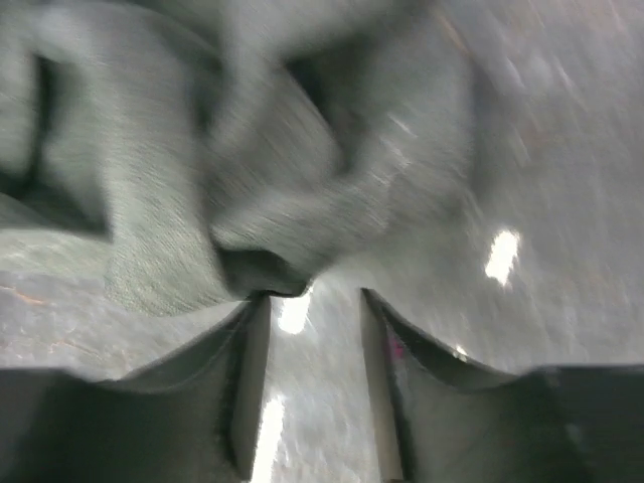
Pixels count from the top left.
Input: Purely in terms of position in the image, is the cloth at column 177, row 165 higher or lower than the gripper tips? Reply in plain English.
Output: In the image, the cloth at column 177, row 165 appears higher than the gripper tips.
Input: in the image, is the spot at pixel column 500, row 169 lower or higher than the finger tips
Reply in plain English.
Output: The spot at pixel column 500, row 169 is higher in the image.
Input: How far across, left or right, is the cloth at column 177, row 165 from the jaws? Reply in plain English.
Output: About 5.3 cm to the left, I think.
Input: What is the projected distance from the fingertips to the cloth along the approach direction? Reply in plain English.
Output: Roughly 4.1 cm ahead of the tips.
